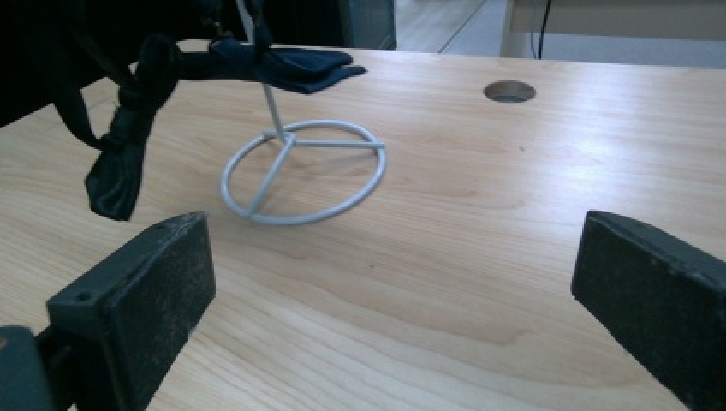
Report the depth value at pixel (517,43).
55.1 inches
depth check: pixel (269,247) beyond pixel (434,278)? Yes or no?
yes
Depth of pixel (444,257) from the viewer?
8.9 inches
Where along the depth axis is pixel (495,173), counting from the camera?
11.0 inches
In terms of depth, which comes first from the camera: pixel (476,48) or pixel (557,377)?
pixel (557,377)
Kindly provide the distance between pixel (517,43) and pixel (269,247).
57.8 inches
